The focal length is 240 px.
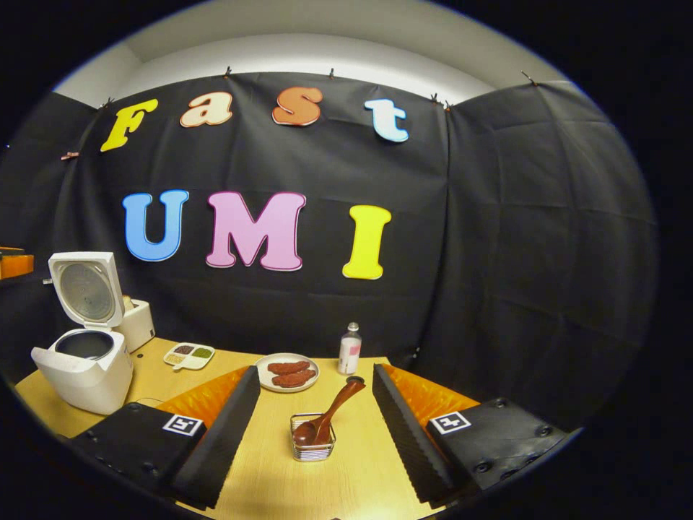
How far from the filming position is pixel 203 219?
0.703m

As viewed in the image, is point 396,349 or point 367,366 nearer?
point 367,366

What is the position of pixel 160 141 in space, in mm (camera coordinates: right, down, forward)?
(-755, -587, 605)

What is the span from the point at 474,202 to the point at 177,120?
1.304 metres

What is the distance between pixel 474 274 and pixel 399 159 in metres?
0.577

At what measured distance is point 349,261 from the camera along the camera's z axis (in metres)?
0.829

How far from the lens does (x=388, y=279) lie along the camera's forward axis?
0.870 m

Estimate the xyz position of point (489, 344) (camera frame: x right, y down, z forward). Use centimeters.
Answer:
(51.1, 32.2, 63.7)

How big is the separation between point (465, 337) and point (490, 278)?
0.262 meters

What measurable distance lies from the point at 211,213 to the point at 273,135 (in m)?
0.408

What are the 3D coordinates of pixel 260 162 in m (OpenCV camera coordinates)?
(-0.296, -0.406, 0.724)

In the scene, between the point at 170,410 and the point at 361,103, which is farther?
the point at 361,103

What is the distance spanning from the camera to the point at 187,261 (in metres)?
0.700

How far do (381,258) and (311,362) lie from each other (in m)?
0.481

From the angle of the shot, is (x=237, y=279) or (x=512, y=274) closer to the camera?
(x=512, y=274)

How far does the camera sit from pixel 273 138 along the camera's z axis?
2.370ft

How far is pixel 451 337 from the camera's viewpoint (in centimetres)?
79.6

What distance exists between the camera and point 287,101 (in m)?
0.718

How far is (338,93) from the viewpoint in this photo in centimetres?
76.1

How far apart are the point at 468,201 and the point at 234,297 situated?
3.267 ft

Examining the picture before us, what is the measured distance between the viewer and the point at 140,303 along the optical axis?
0.587 meters
